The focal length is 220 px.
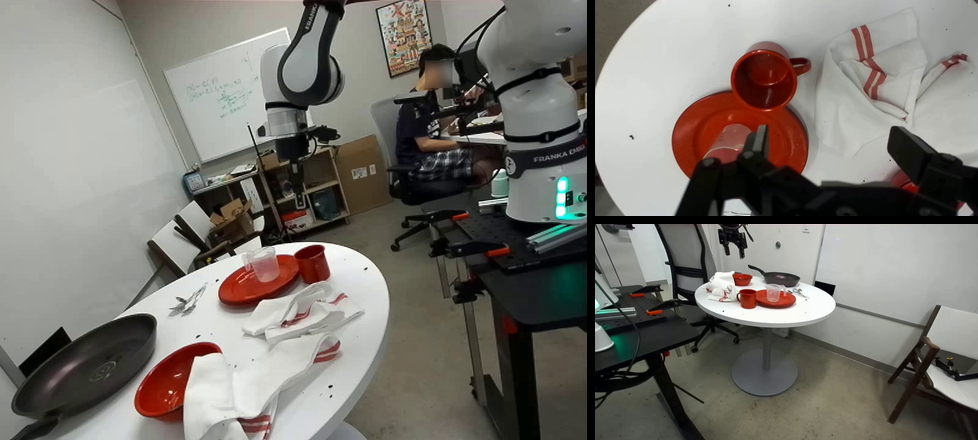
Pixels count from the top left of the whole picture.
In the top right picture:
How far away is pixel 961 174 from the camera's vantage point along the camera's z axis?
0.10 meters

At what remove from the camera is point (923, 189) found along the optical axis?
8.7cm

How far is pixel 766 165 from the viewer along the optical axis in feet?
0.35

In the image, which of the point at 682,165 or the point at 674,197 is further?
the point at 674,197

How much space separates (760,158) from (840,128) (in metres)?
0.31

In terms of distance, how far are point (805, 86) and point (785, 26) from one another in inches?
4.25

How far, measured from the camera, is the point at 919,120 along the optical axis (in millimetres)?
408

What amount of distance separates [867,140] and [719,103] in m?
0.28

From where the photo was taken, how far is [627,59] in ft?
1.24

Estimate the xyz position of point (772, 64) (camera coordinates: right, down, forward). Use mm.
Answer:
(-24, -73, 368)

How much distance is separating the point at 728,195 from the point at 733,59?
29.6 centimetres

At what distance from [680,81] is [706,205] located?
1.174ft

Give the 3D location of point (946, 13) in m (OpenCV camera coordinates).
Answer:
(0.247, -0.146, 0.340)

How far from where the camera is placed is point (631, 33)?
356 mm

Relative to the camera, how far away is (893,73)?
35.4cm

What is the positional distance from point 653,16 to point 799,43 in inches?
9.17

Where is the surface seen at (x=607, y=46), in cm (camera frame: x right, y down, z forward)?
(-99.6, -34.2, 121.8)

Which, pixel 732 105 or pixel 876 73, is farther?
pixel 732 105

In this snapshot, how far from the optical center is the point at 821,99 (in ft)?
1.22

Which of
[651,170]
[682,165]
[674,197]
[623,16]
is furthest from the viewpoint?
[623,16]

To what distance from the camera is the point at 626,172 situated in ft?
1.62

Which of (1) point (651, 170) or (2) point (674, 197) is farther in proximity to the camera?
(2) point (674, 197)

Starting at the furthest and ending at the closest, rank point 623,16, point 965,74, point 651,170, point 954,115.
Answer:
point 623,16 > point 651,170 > point 954,115 > point 965,74
